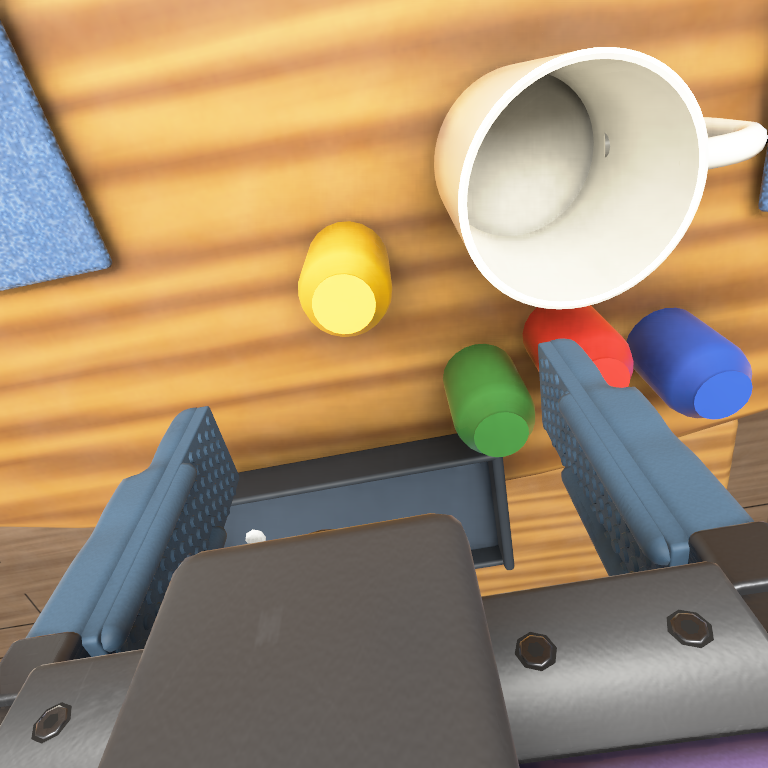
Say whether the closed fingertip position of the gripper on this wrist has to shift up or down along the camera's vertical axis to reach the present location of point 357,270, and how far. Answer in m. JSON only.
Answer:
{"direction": "up", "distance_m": 0.058}

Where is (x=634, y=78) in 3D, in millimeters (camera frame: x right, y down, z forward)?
(85, -104, 180)

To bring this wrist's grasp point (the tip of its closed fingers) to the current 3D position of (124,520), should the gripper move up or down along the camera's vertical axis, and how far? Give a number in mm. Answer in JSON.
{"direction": "down", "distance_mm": 20}

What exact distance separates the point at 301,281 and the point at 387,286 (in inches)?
1.53

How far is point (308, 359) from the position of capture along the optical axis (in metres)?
0.315

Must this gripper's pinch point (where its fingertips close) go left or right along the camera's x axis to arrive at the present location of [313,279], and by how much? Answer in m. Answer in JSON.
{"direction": "left", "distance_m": 0.029}

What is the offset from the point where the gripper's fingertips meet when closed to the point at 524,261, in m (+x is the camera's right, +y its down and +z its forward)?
(0.065, -0.064, 0.082)

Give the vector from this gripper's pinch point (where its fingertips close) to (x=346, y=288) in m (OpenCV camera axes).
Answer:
(-0.015, -0.050, 0.071)

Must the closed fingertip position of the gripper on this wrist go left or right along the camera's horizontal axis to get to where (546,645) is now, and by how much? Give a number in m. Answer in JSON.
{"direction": "right", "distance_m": 0.021}

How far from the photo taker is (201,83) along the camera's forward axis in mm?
243

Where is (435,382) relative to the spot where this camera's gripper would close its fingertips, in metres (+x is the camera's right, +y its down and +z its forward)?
(0.033, -0.010, 0.167)

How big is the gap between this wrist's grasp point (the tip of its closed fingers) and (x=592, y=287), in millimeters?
105

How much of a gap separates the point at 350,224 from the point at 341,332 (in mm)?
66

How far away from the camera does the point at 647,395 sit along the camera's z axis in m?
0.335

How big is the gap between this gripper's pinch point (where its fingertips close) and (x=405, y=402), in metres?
0.174

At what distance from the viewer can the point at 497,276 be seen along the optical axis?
0.197m

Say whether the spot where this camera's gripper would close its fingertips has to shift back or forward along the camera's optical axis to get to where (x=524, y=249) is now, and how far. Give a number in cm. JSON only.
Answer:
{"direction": "forward", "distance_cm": 9.8}

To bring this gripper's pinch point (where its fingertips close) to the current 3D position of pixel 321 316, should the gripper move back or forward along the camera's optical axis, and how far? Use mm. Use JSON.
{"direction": "forward", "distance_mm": 77}

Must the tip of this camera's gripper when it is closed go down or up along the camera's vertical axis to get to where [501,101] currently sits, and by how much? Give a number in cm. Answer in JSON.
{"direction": "up", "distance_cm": 9.7}

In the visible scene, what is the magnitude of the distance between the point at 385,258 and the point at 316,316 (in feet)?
0.164
